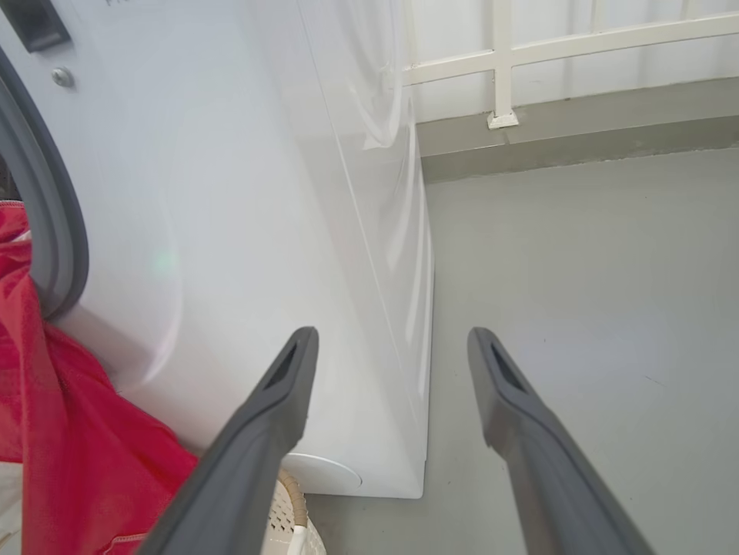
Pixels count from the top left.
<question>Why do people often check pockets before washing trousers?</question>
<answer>They want to take out things like tissues, coins or keys that could make a mess or cause damage in the wash.</answer>
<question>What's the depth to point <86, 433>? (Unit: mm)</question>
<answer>268</answer>
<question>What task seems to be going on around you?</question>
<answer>Loading or unloading laundry.</answer>
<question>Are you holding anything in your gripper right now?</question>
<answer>No, my gripper is open and there is nothing between its fingers.</answer>
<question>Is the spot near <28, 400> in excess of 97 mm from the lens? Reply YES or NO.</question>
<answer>YES</answer>
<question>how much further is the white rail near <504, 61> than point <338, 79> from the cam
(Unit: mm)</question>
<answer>577</answer>
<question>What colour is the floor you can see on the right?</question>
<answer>The floor is grey.</answer>
